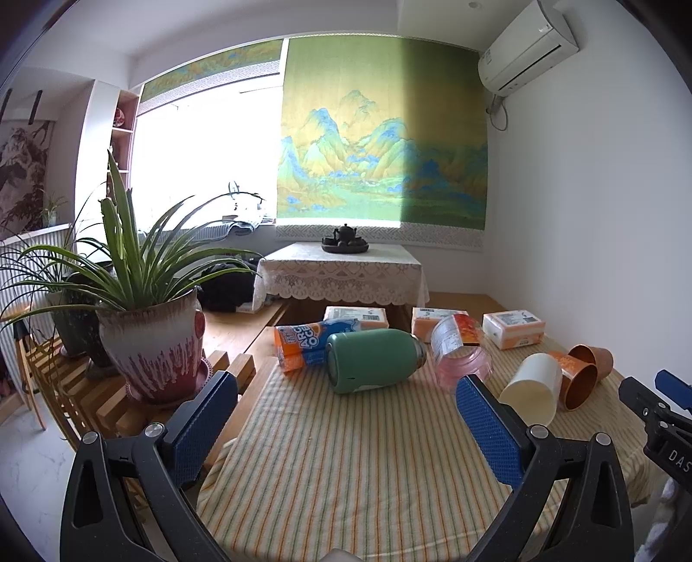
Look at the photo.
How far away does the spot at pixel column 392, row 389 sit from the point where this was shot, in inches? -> 13.4 inches
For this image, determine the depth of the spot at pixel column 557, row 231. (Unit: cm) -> 100.7 centimeters
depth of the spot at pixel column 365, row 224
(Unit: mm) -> 1749 millimeters
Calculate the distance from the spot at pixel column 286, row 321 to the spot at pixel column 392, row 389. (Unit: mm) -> 1195 millimeters
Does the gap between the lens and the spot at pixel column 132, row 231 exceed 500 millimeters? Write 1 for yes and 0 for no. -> 0
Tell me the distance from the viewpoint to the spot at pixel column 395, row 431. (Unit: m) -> 0.265 meters
